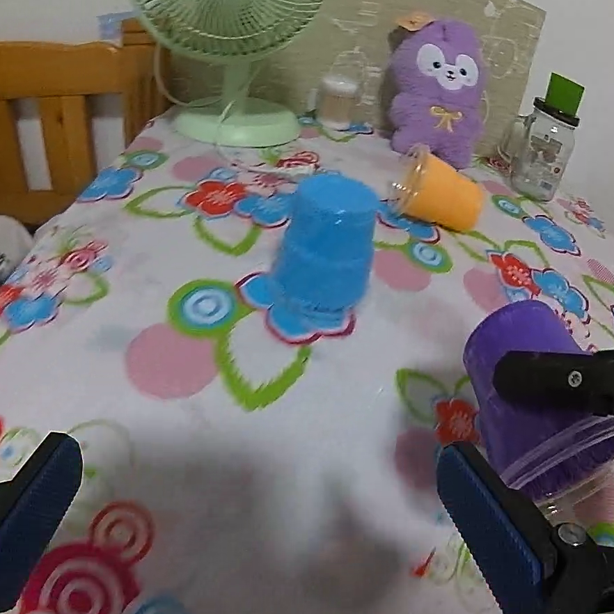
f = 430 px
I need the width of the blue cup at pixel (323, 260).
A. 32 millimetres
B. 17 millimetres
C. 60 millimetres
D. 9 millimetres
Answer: C. 60 millimetres
